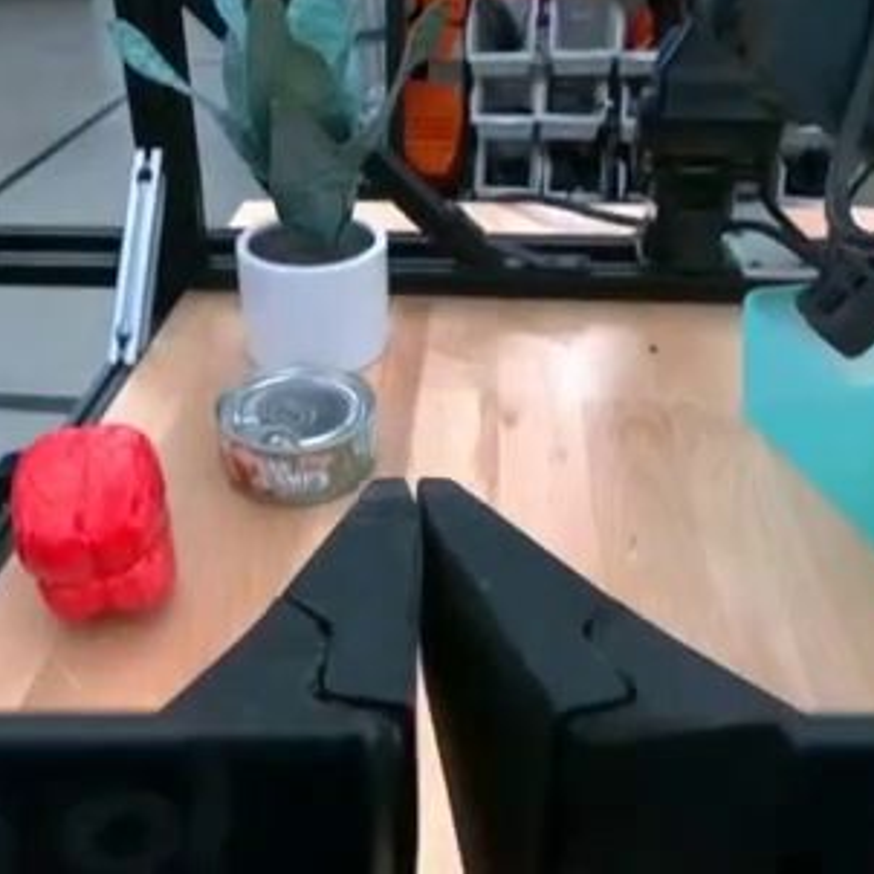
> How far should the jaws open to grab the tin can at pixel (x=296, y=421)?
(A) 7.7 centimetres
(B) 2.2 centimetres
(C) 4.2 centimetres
A
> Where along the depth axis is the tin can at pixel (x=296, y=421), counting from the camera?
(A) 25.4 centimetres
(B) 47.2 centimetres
B
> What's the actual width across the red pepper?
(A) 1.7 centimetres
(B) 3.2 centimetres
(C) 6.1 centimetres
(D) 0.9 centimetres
C
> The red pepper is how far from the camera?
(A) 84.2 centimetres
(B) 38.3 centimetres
B
